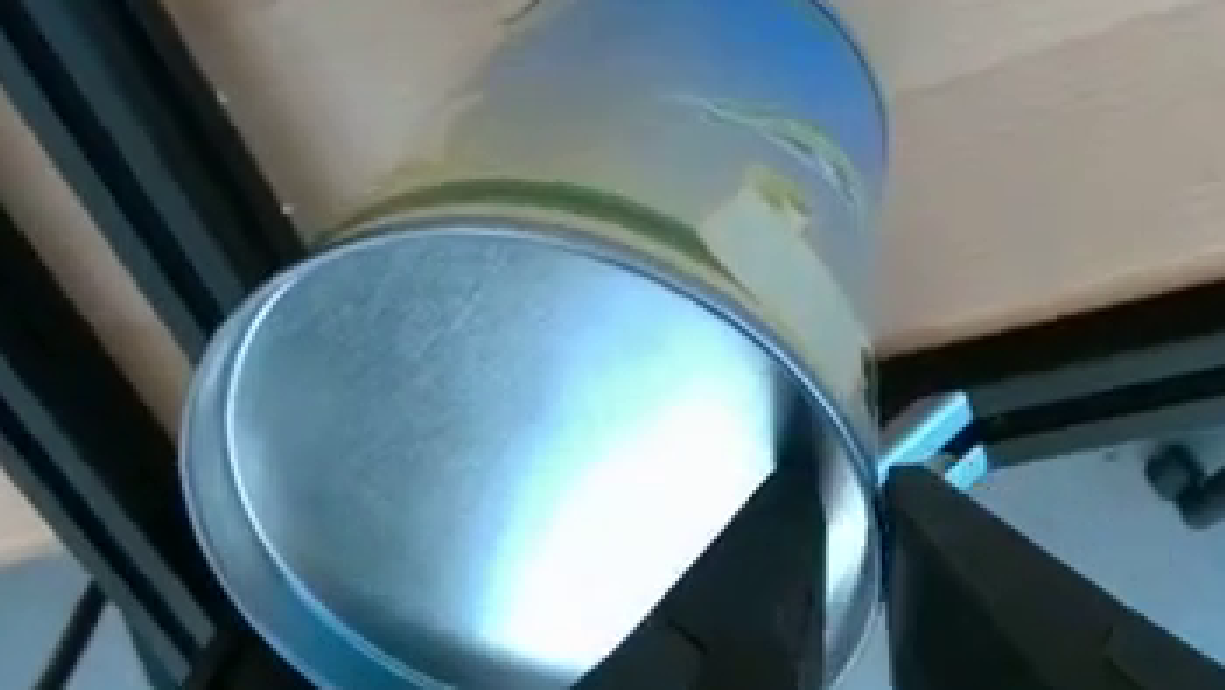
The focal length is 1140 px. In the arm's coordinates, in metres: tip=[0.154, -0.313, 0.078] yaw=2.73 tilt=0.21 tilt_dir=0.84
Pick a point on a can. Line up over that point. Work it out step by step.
Can: at (498, 394)
Going straight down, the gripper lands at: (829, 149)
Offset right in the picture ≈ -0.030 m
Offset up in the picture ≈ 0.014 m, ignoring height (the point only appears below the landing spot because of the viewpoint)
Picture right, in the arm's axes = (cos(yaw), sin(yaw)) = (cos(2.73), sin(2.73)) = (-0.916, 0.400)
Picture up, in the arm's axes = (-sin(yaw), cos(yaw)) = (-0.400, -0.916)
Move = offset right · picture right + offset up · picture up = -0.030 · (-0.916, 0.400) + 0.014 · (-0.400, -0.916) = (0.022, -0.025) m
New position = tip + move = (0.154, -0.313) + (0.022, -0.025) = (0.176, -0.338) m
Distance to move = √(0.022² + (-0.025)²) = 0.033 m
Already lined up (within 0.02 m)? 0.033 ≥ 0.02, so no
